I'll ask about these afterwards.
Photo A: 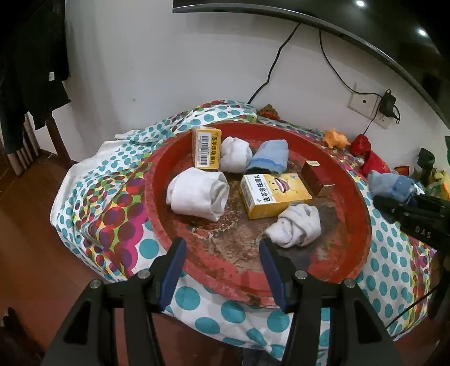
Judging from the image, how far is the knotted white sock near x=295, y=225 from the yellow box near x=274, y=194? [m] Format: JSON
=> {"value_m": 0.047}
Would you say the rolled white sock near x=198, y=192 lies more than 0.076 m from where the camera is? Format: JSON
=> {"value": true}
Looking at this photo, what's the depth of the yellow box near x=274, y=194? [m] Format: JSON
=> {"value_m": 0.207}
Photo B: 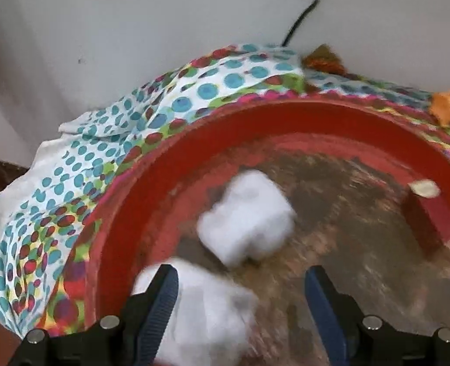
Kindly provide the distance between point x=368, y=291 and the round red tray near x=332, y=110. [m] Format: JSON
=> {"value_m": 0.175}
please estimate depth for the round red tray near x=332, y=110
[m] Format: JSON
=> {"value_m": 0.248}
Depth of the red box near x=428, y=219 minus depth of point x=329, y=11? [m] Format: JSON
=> {"value_m": -0.146}
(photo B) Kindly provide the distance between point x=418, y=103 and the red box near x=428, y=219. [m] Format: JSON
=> {"value_m": 0.251}
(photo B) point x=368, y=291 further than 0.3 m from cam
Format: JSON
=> {"value": false}
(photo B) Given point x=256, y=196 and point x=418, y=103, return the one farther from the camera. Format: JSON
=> {"value": "point x=418, y=103"}
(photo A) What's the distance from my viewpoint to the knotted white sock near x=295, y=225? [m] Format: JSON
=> {"value_m": 0.181}
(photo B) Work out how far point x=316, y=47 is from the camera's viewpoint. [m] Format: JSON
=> {"value_m": 0.363}
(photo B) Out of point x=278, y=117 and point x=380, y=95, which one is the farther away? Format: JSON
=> {"value": "point x=380, y=95"}
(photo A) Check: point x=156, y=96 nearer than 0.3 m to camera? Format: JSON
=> {"value": false}
